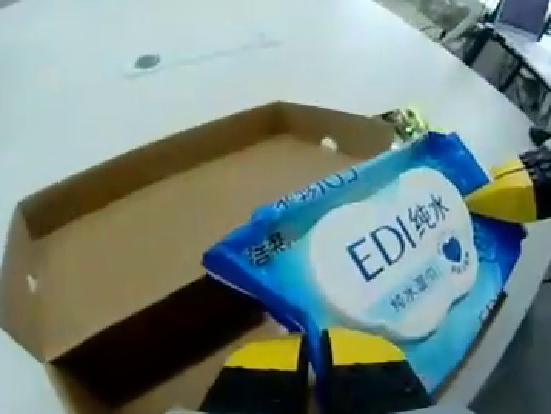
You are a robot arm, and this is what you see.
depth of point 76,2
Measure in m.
I'd estimate 0.555m.
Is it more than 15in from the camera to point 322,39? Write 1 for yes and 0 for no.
1
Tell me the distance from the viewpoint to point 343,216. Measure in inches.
It's 5.5in away.
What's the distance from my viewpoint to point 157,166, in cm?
It's about 30.0cm away.
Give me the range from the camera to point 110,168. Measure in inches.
Its depth is about 10.6in.
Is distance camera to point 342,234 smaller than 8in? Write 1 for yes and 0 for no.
1
